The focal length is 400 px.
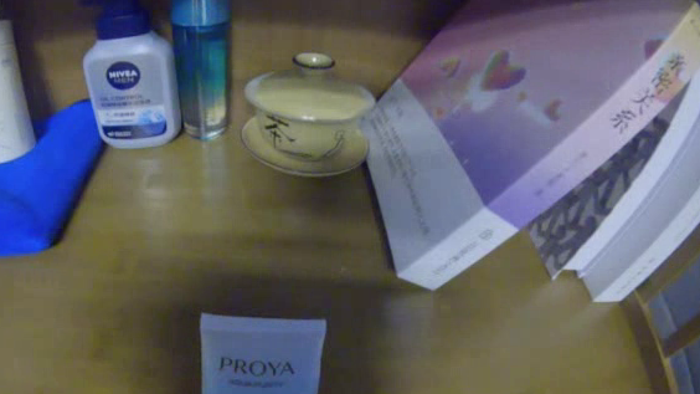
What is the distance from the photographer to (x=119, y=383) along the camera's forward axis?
128 mm

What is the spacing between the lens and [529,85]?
0.511 ft

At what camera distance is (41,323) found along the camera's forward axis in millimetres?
138

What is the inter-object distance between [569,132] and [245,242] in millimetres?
167

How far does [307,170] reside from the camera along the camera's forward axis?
0.252 m

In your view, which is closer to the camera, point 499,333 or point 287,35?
point 499,333

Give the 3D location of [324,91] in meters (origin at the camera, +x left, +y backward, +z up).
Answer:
(0.013, -0.238, 0.075)

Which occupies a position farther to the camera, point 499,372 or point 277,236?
point 277,236

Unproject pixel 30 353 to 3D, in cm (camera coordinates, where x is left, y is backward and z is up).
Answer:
(14.4, -12.5, -7.7)

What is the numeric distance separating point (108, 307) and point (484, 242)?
0.179m

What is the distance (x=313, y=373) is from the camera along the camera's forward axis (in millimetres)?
116

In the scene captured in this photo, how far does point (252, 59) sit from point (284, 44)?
28 mm

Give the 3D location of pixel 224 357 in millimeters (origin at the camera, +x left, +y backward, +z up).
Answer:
(38, -110, -57)

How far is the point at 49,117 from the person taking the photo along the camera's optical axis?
25.6 cm

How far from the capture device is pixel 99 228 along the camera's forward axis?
0.193m

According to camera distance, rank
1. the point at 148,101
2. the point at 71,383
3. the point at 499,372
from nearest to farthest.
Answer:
the point at 71,383, the point at 499,372, the point at 148,101

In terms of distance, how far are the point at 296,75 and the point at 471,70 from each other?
10.7cm

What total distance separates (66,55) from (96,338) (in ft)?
0.853

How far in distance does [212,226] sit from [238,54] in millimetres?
161

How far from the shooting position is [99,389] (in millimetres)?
123

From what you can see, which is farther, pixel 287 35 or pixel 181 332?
pixel 287 35

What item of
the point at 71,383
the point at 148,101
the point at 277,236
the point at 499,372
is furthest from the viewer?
the point at 148,101

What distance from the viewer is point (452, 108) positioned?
19.9 centimetres
